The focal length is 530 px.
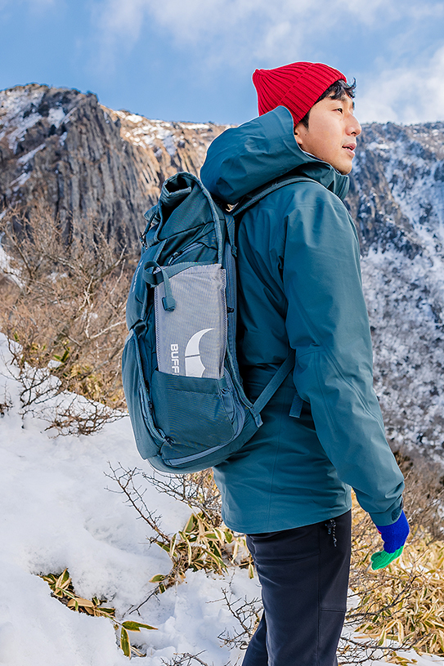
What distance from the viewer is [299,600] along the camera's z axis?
1.24m

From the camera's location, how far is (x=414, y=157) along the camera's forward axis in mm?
73753

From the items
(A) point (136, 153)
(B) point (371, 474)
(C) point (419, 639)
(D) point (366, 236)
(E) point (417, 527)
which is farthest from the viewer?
(D) point (366, 236)

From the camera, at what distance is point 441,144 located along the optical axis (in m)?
76.6

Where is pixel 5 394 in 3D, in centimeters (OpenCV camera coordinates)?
(-161, 46, 400)

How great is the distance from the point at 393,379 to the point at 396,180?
4035 centimetres

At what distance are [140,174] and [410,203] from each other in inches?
1590

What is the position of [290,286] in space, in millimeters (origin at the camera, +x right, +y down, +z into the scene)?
(153, -102, 1194)

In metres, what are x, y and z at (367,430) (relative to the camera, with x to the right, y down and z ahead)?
(0.31, 0.21, 1.12)

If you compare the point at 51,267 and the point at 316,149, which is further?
the point at 51,267

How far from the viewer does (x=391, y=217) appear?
64.2m

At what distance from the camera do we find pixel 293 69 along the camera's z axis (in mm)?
1621

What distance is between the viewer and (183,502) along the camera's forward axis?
11.2 feet

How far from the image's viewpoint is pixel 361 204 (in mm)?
65623

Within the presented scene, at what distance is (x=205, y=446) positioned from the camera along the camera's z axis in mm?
1240

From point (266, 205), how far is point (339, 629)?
3.48 feet

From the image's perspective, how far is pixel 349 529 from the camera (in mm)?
1310

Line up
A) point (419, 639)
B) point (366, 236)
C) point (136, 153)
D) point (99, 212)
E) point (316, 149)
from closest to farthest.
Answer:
point (316, 149) → point (419, 639) → point (99, 212) → point (136, 153) → point (366, 236)

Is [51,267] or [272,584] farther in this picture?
[51,267]

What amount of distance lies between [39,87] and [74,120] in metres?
5.84

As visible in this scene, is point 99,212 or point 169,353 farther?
point 99,212

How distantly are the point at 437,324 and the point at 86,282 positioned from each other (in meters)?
48.3

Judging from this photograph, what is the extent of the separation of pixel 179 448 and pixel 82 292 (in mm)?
5065
